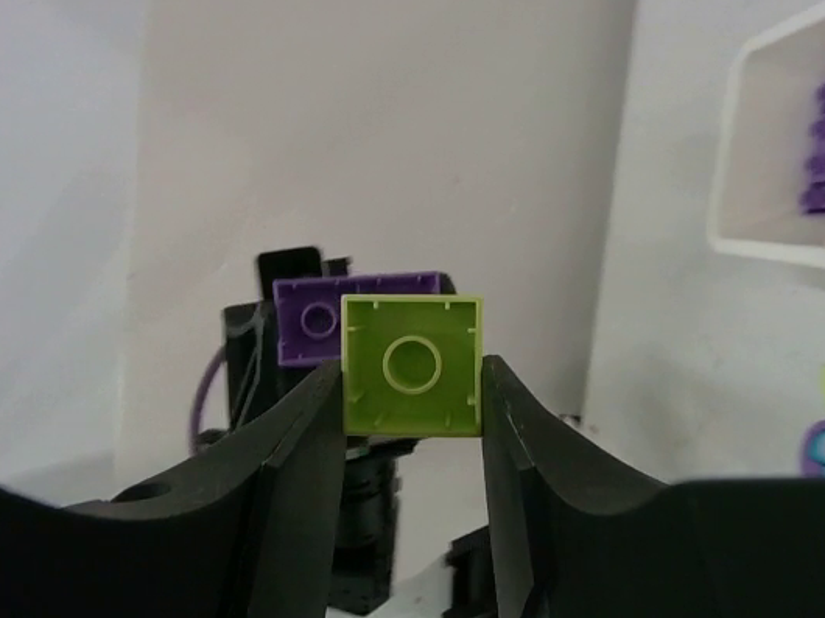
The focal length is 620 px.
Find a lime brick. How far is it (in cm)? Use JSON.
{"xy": [411, 363], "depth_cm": 14.0}
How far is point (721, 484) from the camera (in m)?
0.03
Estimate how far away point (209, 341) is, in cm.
74.1
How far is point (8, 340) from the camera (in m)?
0.75
